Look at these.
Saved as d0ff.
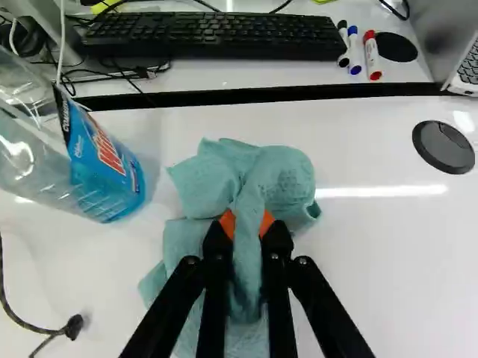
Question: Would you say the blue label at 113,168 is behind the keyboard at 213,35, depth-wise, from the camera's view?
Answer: No.

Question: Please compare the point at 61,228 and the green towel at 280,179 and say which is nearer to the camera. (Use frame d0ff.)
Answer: The green towel at 280,179.

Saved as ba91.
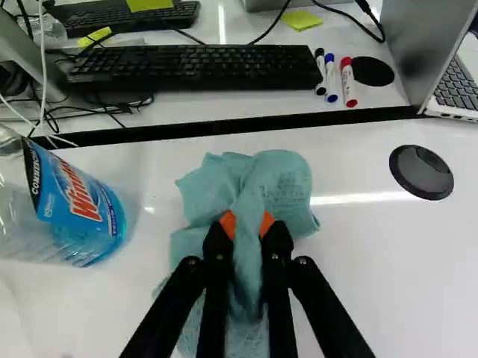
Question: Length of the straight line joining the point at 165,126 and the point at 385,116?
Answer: 36.9 centimetres.

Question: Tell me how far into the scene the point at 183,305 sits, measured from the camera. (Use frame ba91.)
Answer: 10.7 centimetres.

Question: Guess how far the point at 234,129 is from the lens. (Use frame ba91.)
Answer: 29.2 centimetres.

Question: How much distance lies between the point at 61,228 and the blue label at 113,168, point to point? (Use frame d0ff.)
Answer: 12.2 centimetres.

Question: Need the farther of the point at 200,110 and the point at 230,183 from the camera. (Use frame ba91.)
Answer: The point at 200,110.

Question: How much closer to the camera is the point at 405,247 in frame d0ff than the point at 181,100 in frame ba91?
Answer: 11.7 centimetres.

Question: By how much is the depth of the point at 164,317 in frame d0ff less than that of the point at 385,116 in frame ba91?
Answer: 20.7 centimetres.

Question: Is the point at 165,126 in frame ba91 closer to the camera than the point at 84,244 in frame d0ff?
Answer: No.

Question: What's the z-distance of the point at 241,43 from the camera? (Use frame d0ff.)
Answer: 28.1 centimetres.

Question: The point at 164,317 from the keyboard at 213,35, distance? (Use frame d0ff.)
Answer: 37.5 centimetres.

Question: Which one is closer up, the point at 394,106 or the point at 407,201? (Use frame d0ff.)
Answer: The point at 407,201.

